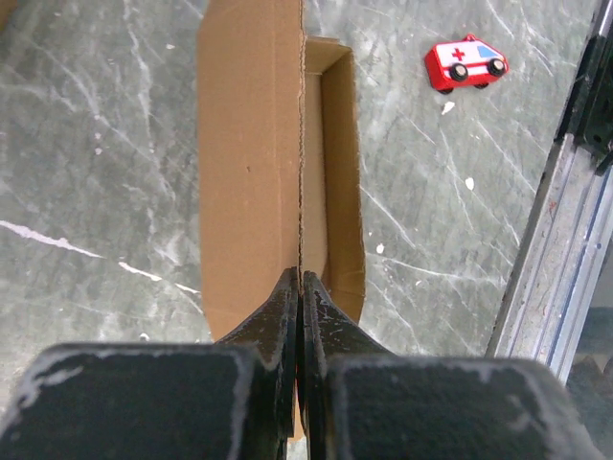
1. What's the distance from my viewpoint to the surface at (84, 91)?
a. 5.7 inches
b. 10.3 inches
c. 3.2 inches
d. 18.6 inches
b
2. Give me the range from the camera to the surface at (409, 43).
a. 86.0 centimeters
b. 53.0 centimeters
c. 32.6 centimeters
c
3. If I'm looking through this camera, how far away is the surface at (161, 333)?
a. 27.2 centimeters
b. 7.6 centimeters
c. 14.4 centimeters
a
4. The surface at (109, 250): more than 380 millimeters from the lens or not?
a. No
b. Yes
a
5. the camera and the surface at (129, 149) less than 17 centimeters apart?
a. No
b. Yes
a
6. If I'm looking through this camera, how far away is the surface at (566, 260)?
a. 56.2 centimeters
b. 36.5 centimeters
b
